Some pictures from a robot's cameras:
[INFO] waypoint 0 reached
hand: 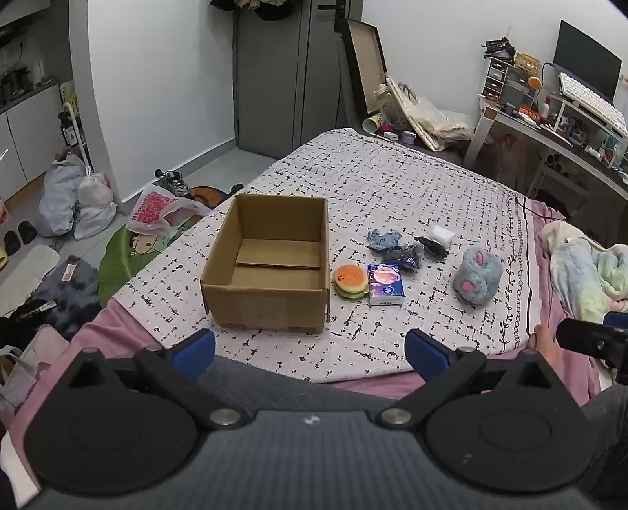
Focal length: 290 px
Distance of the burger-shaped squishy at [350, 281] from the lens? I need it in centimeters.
43.3 cm
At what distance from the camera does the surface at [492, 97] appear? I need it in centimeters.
82.6 cm
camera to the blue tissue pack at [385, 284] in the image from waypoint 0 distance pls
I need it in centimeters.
43.0 cm
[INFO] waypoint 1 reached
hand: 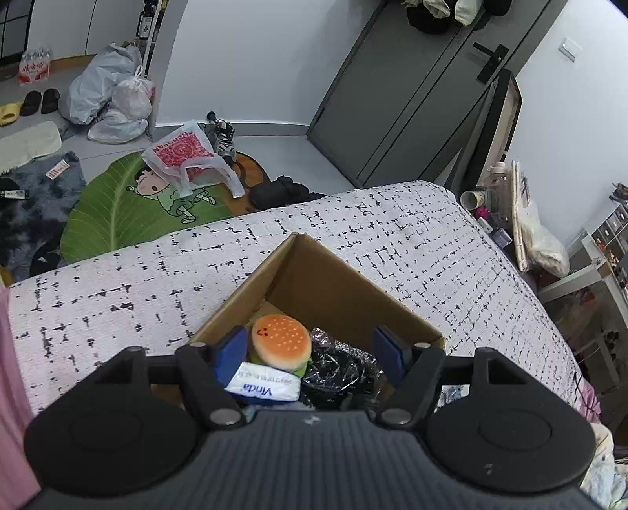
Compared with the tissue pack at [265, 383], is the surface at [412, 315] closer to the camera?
no
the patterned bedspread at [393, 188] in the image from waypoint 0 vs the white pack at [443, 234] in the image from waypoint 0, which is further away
the patterned bedspread
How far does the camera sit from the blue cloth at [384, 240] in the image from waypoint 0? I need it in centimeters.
51.1 cm
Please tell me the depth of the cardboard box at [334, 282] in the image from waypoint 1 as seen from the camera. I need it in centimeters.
23.8 cm
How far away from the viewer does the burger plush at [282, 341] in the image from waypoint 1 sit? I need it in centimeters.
21.9 cm
